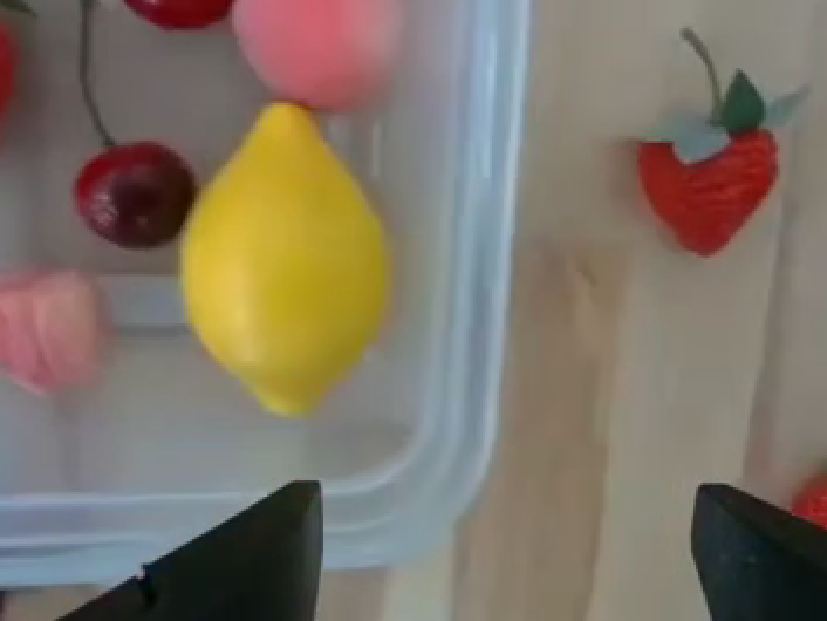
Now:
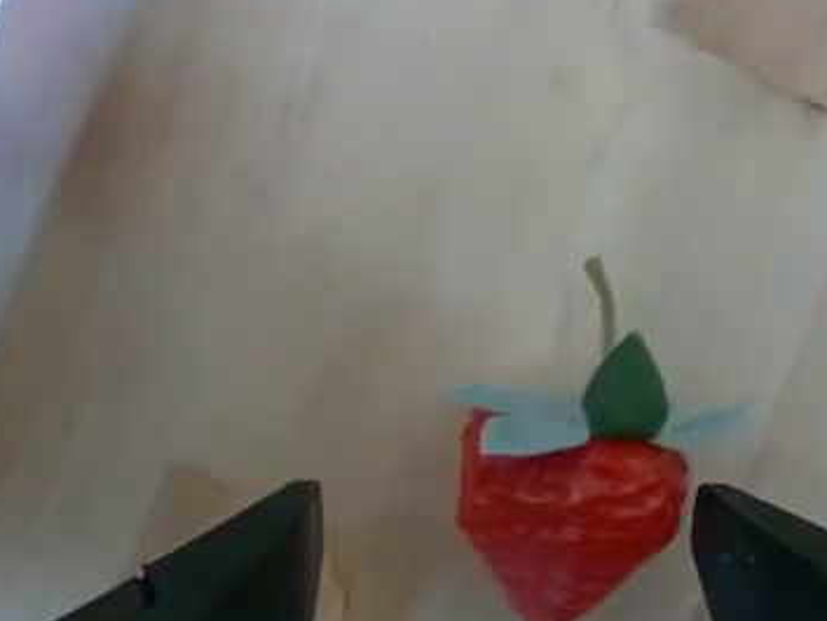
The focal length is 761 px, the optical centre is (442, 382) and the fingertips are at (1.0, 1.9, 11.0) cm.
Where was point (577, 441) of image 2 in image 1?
[723, 144]
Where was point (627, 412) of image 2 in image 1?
[743, 117]
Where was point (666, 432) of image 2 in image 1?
[765, 121]
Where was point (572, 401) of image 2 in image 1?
[704, 125]
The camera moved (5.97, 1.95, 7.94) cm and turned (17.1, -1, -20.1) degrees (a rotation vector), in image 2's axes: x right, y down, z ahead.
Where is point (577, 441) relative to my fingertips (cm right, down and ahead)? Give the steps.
In image 1: (723, 144)
Lens distortion: small
Corrected for the turn = (723, 144) rotated by (-17.1, 1, 20.1) degrees = (755, 483)
Shift in x = 755 - 577 = 178 px
Pixels from centre = 755 - 442 = 313 px
Depth = (focal length * move right - pixels from centre * move ahead) / shift = (761 * 5.97 - 313 * 7.94) / 178 = (4543.17 - 2485.22) / 178 = 2057.95 / 178 = 11.6 cm
Right of the camera = (x - centre x) * depth / focal length = (577 - 442) * 11.6 / 761 = 2.1 cm
Down from the camera = (y - centre y) * depth / focal length = (441 - 382) * 11.6 / 761 = 0.9 cm
Offset = (right, down, depth) - fingertips = (2.1, 0.9, 11.6) - (1.0, 1.9, 11.0) = (1.1, -1.0, 0.6) cm
Would the fingertips close on that exact spot? maybe
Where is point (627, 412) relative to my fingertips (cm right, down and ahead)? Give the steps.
In image 1: (743, 117)
Lens distortion: small
Corrected for the turn = (743, 117) rotated by (-17.1, 1, 20.1) degrees = (779, 465)
Shift in x = 779 - 627 = 152 px
Pixels from centre = 779 - 442 = 337 px
Depth = (focal length * move right - pixels from centre * move ahead) / shift = (761 * 5.97 - 337 * 7.94) / 152 = (4543.17 - 2675.78) / 152 = 1867.39 / 152 = 12.3 cm
Right of the camera = (x - centre x) * depth / focal length = (627 - 442) * 12.3 / 761 = 3.0 cm
Down from the camera = (y - centre y) * depth / focal length = (412 - 382) * 12.3 / 761 = 0.5 cm
Offset = (right, down, depth) - fingertips = (3.0, 0.5, 12.3) - (1.0, 1.9, 11.0) = (2.0, -1.4, 1.3) cm
Would the fingertips close on that exact spot? no
